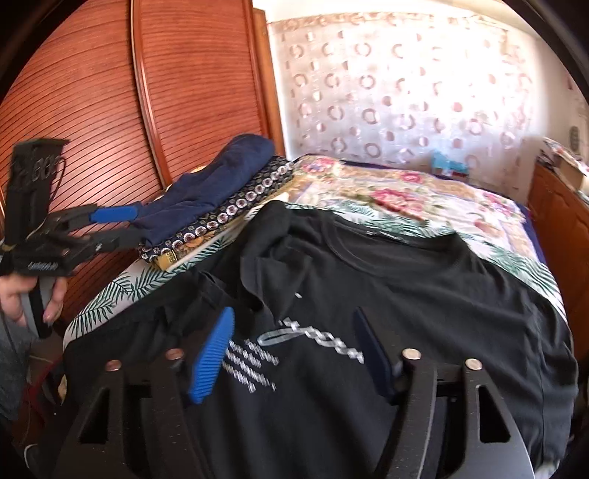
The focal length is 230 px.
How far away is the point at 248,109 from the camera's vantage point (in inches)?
39.38

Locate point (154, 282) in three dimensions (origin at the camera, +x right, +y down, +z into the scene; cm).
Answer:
(-20.2, 4.6, 28.3)

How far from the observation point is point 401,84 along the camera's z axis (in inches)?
49.14

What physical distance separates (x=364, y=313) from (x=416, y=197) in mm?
1049

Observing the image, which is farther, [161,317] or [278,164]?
[278,164]

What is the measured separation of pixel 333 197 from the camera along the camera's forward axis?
0.987 metres

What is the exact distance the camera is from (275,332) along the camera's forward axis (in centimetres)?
21.9

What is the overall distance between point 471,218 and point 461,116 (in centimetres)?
106.9

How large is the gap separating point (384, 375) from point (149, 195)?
91.2cm

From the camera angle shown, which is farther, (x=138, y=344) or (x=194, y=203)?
(x=194, y=203)

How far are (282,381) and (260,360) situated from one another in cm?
3.1

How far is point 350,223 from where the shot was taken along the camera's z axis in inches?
12.86

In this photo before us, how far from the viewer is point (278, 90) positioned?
178.8 cm

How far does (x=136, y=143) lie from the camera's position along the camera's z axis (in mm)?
607

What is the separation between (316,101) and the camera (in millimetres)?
1702

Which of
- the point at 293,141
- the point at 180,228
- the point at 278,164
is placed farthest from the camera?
the point at 293,141

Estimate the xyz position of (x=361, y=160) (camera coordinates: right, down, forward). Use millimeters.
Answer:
(608, -796, 1849)
